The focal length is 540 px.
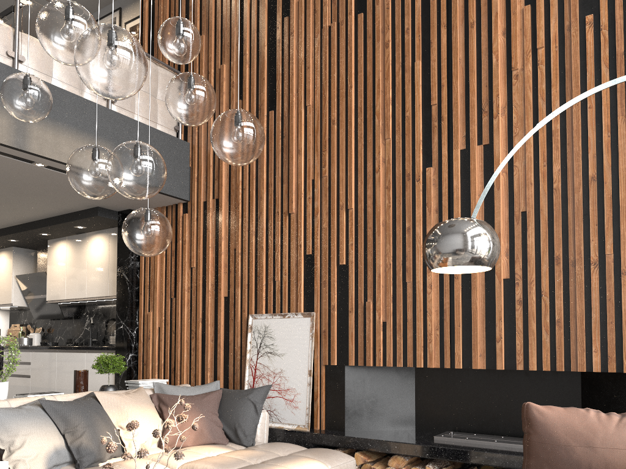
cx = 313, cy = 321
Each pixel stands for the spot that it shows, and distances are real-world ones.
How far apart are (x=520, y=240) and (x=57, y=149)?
362 centimetres

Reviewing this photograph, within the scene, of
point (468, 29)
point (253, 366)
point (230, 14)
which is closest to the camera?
point (468, 29)

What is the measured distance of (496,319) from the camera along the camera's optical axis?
12.2 ft

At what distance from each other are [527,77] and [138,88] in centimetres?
290

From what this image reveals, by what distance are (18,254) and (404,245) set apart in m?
5.95

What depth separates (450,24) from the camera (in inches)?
159

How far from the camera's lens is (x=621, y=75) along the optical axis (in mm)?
3376

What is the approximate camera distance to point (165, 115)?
5344 mm

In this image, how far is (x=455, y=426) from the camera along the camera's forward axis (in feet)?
14.2

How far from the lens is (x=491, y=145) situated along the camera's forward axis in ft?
12.6

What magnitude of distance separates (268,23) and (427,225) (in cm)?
261

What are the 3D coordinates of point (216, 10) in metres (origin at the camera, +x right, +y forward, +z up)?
(-0.98, 5.40, 3.14)

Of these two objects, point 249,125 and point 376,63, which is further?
point 376,63

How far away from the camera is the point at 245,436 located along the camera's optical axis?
4.21 m

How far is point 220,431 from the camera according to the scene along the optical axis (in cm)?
422

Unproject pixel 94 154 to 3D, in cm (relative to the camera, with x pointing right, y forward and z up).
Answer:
(-94, 230, 72)

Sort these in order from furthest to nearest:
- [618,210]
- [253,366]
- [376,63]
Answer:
1. [253,366]
2. [376,63]
3. [618,210]

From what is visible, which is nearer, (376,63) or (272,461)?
(272,461)

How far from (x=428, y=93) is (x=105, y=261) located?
163 inches

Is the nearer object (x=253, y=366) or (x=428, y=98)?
(x=428, y=98)

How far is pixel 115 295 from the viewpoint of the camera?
6.20m

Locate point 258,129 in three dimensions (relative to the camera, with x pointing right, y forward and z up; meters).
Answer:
(-0.23, 2.28, 0.82)

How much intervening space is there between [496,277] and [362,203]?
127 centimetres
